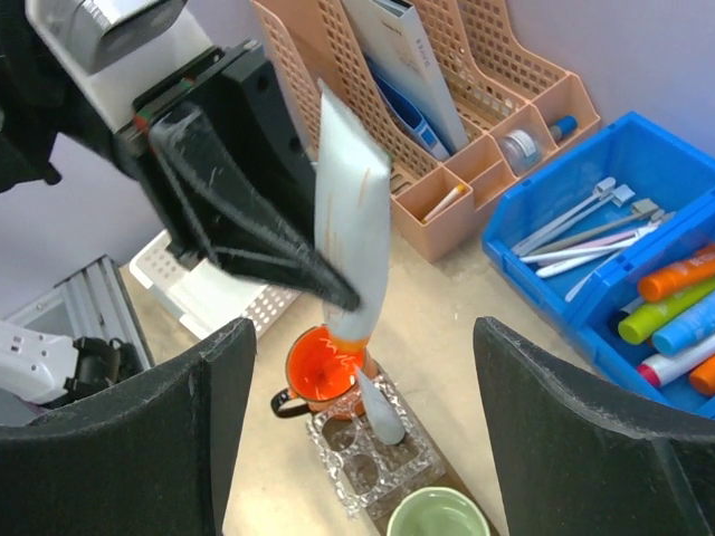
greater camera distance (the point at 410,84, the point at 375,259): the point at 410,84
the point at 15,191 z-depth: 68.9 centimetres
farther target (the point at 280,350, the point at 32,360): the point at 280,350
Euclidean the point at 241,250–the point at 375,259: 7.2 centimetres
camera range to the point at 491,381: 12.7 centimetres
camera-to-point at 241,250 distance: 24.9 centimetres
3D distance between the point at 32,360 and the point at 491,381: 53.2 centimetres
